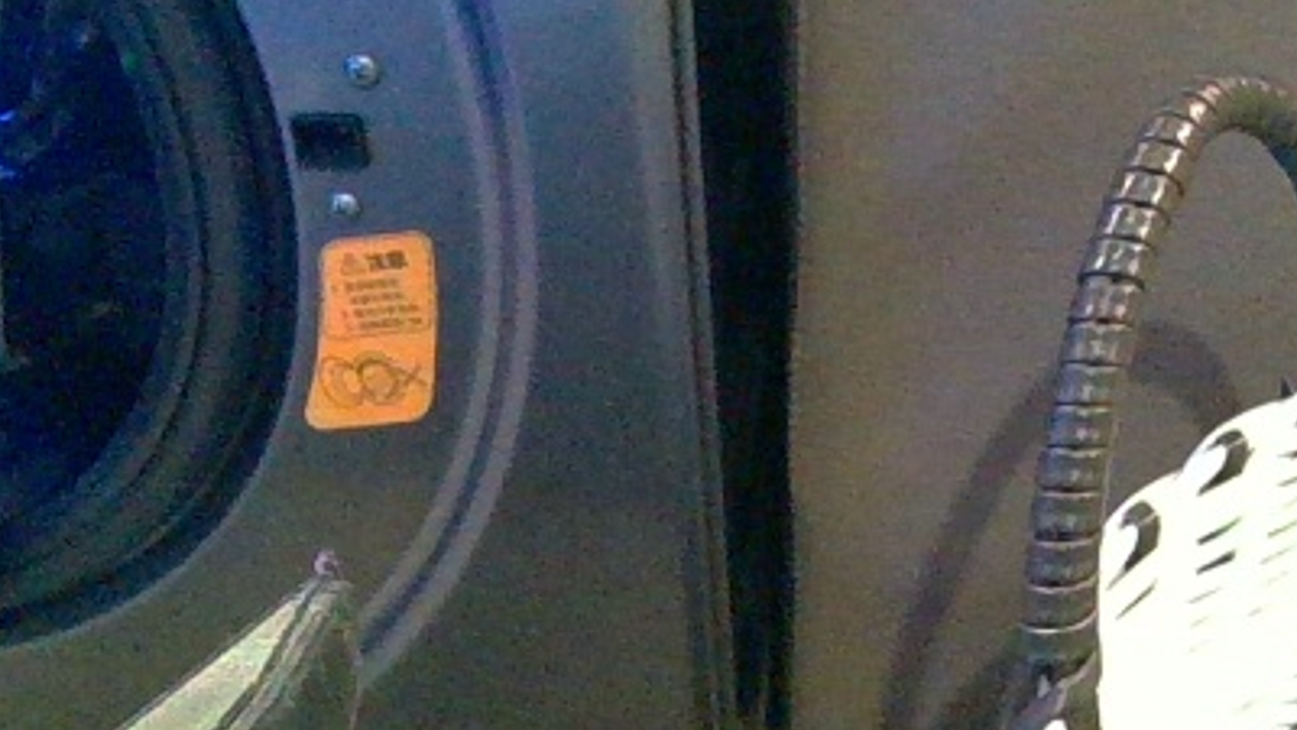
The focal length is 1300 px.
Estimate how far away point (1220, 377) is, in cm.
36.1
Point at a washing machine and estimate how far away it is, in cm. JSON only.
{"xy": [205, 73], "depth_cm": 31.7}
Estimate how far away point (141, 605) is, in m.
0.41
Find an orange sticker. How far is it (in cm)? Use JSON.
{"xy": [377, 339], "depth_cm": 34.9}
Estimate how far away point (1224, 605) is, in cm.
28.4
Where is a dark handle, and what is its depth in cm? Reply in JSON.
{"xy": [1061, 601], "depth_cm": 20.7}
